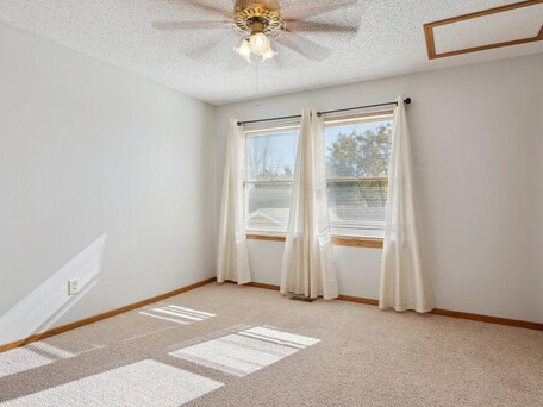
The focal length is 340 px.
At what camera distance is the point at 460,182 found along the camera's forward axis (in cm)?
343

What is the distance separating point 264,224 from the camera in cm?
472

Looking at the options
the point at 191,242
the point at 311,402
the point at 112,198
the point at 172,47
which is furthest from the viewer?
the point at 191,242

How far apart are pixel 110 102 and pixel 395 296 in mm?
3546

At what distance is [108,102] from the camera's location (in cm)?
352

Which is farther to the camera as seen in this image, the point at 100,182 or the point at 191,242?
the point at 191,242

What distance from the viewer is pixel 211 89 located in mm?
4248

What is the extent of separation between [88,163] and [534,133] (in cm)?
417

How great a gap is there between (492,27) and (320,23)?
1.34 metres

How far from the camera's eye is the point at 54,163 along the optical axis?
305cm

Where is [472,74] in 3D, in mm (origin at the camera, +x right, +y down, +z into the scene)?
(1987, -1275, 3371)

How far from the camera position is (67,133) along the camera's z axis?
10.4 ft

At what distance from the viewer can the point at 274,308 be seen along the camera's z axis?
12.4 feet

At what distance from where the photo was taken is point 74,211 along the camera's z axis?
322 centimetres

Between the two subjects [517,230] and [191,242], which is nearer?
[517,230]

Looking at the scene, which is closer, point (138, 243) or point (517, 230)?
point (517, 230)

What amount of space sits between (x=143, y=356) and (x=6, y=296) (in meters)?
1.18

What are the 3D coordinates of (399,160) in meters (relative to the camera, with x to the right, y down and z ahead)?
(1.34, -0.45, 3.58)

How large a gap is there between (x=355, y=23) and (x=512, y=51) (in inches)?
63.3

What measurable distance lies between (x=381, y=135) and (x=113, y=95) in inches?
113

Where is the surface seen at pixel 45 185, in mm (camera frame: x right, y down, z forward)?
(-1919, -156, 2991)

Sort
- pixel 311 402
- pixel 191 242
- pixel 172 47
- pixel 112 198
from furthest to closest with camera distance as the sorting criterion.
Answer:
pixel 191 242
pixel 112 198
pixel 172 47
pixel 311 402

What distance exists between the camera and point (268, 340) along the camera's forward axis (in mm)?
2921
